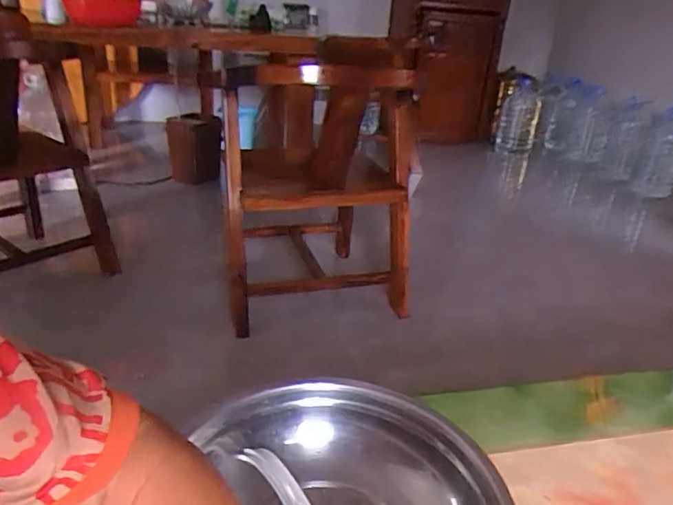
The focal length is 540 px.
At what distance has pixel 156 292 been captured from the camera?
6.945ft

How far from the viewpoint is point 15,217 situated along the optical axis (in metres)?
1.944

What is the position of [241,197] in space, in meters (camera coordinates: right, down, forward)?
(-0.255, -0.147, 1.445)

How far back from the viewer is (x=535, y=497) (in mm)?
481

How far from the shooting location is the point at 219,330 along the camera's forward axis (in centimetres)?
194.4

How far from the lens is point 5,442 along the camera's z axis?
0.252 metres

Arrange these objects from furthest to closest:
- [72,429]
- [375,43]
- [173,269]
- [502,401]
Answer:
[173,269]
[375,43]
[502,401]
[72,429]

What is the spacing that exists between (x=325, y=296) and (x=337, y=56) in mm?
703

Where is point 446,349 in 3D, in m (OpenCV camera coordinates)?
(0.340, 0.300, 1.654)

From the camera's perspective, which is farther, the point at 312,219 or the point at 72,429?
the point at 312,219

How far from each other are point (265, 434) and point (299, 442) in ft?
0.104

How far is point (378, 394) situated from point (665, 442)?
0.316m

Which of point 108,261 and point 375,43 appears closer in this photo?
point 375,43

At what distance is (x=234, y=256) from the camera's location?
4.945 ft

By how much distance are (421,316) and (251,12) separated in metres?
1.592

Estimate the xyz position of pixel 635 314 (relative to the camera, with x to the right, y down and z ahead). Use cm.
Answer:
(88.1, 18.1, 158.3)

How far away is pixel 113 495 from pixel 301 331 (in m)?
1.442

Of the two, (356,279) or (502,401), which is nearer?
(502,401)

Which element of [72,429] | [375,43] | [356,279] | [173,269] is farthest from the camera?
[173,269]

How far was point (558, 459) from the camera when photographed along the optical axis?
1.712 ft

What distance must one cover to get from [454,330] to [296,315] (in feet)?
1.610

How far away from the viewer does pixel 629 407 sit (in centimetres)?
59.9

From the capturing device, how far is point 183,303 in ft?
6.750
